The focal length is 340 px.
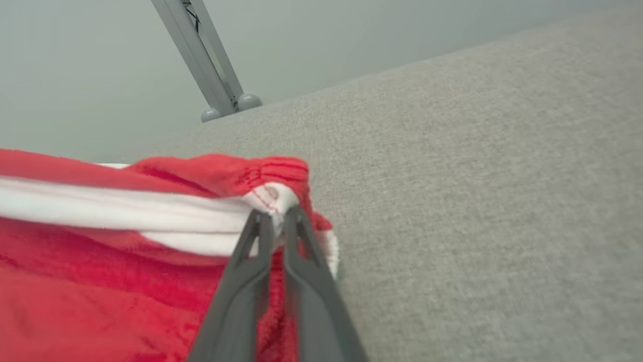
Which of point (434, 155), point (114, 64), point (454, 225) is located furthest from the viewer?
point (114, 64)

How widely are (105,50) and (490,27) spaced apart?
0.57m

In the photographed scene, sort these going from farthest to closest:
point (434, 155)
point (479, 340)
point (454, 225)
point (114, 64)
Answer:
point (114, 64) > point (434, 155) > point (454, 225) > point (479, 340)

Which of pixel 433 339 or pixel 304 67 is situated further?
pixel 304 67

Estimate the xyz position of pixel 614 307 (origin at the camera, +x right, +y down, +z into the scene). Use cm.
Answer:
(8.5, 3.7, 10.4)

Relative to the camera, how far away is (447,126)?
18.6 centimetres

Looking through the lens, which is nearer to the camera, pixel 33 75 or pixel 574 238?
pixel 574 238

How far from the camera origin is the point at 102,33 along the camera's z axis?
0.49 meters

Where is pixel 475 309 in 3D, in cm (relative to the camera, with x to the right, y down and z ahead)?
(4.8, 4.1, 11.1)

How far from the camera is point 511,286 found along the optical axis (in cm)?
11.4

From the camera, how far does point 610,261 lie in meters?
0.11

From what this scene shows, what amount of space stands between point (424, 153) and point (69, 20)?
568 millimetres

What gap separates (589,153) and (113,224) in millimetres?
190

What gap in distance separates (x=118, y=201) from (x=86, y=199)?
0.01 m

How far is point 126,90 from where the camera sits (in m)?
0.55

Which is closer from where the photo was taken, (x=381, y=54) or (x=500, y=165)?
(x=500, y=165)

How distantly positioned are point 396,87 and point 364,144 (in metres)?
0.07

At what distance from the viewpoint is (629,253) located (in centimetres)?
11.4

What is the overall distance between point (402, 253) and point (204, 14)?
1.627ft

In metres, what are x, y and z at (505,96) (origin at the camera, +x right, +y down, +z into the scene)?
(0.098, -0.045, 0.195)

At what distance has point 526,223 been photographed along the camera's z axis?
0.13 meters

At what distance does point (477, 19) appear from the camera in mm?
505

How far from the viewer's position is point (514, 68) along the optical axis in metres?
0.22
